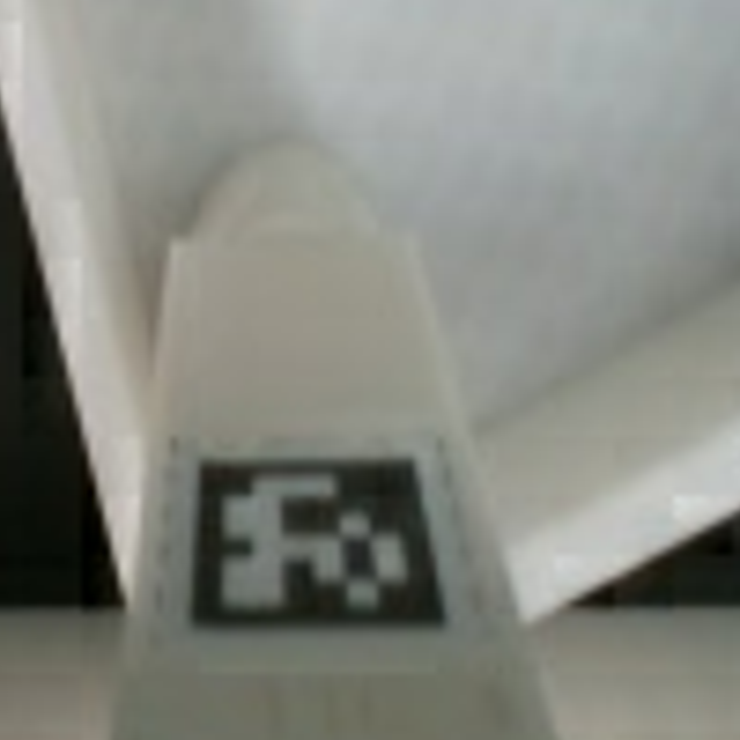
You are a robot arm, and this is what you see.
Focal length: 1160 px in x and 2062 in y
Give the depth of the spot at pixel (x=299, y=403) relative to the camera. I need it in millimeters.
110
Tell me the distance between the camera and the spot at pixel (x=521, y=11). I need it in millimeters.
175
Give me the depth of the spot at pixel (x=188, y=329). I need it in millimeters.
119
distance camera the spot at pixel (x=225, y=492)
I need it in millimeters.
99
How far from the spot at pixel (x=188, y=329) is the spot at pixel (x=225, y=492) in millimeters?
23
please estimate depth for the spot at pixel (x=166, y=521)
I need it in millimeters.
95
Need depth of the spot at pixel (x=62, y=610) from the camera. I need it in millimeters.
181
